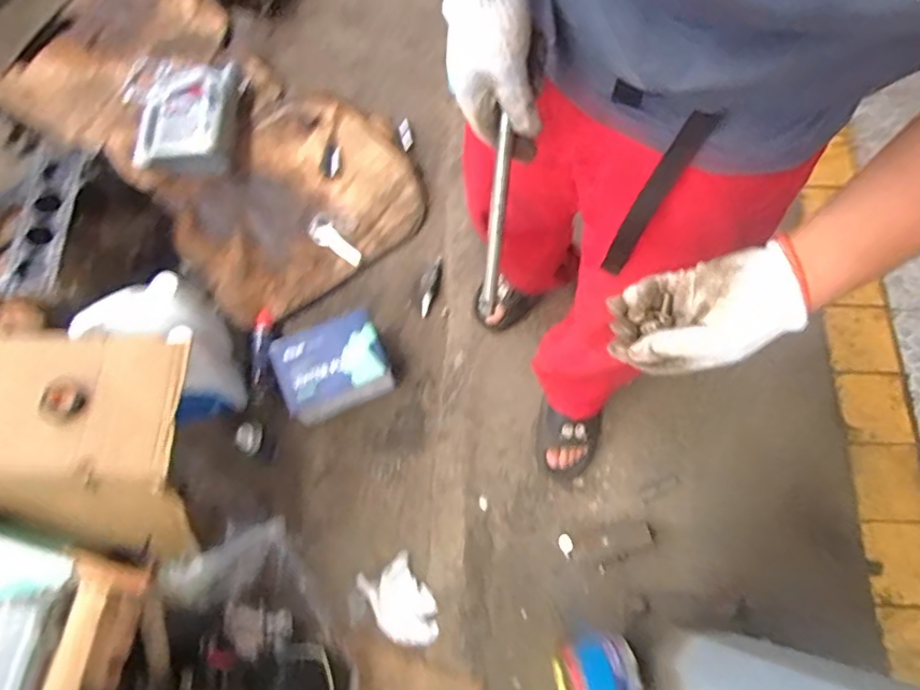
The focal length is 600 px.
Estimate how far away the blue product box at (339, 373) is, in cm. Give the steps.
Endpoints: (278, 388), (384, 348)
True size: about 23.8 cm
Apparent size = sqrt((384 - 278)^2 + (388 - 348)^2) = 113 px
Distance from the camera = focal length * true size / apparent size = 600 * 23.8 / 113 = 126.4 cm
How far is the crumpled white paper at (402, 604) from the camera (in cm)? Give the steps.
Endpoints: (385, 566), (429, 646)
True size: about 17.2 cm
Apparent size = sqrt((429 - 385)^2 + (646 - 566)^2) = 91 px
Distance from the camera = focal length * true size / apparent size = 600 * 17.2 / 91 = 113.4 cm
